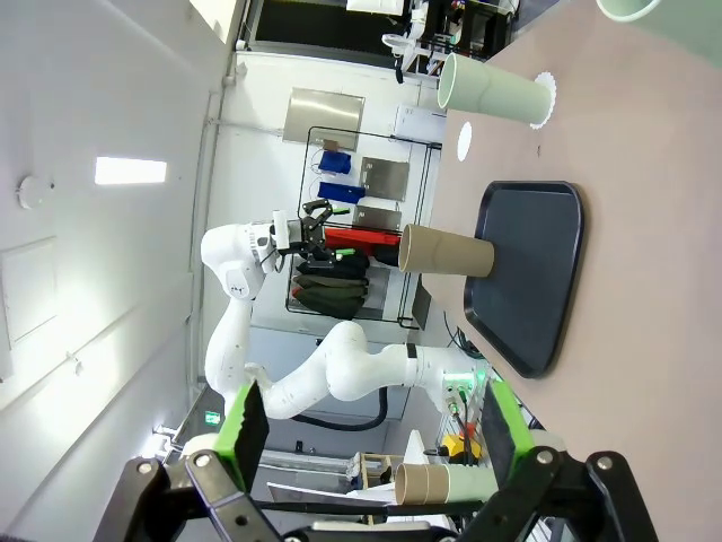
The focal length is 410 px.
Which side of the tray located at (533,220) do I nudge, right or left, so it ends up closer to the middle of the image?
right
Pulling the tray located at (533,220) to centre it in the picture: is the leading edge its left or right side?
left
